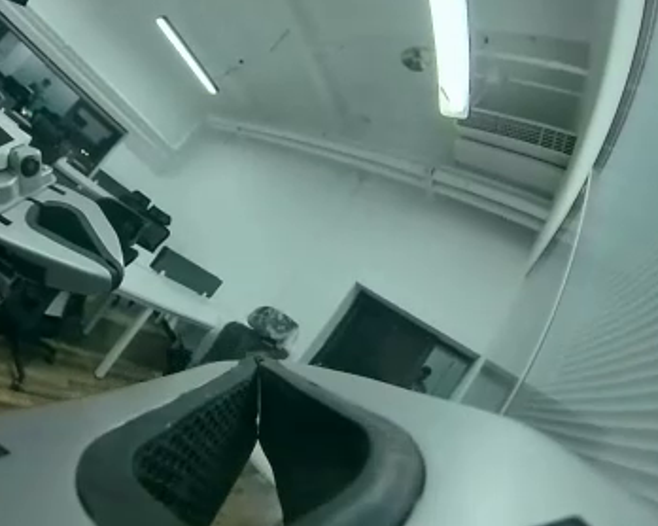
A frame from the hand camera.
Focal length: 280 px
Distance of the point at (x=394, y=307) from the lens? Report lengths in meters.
2.617 m

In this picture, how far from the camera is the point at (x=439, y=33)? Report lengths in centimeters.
125.9 cm

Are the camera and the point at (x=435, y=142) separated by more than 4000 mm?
nope

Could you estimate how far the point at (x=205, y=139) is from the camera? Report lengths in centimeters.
476.8 cm

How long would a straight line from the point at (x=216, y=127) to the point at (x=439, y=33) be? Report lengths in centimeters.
427.3 cm

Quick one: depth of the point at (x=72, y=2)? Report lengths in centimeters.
202.2 cm

